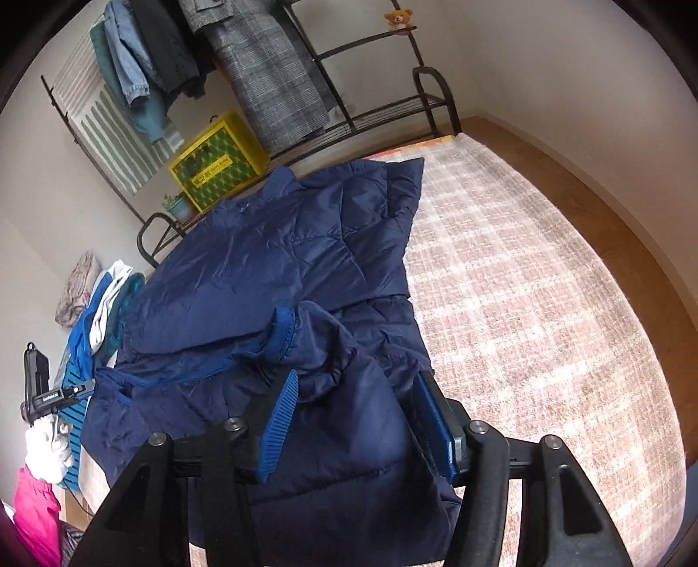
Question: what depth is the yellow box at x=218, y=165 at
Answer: 762 millimetres.

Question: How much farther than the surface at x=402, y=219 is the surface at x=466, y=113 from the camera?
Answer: 768 millimetres.

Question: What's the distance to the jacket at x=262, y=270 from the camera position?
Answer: 255 millimetres.

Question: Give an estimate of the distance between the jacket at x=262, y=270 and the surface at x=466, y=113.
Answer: 1354 millimetres.

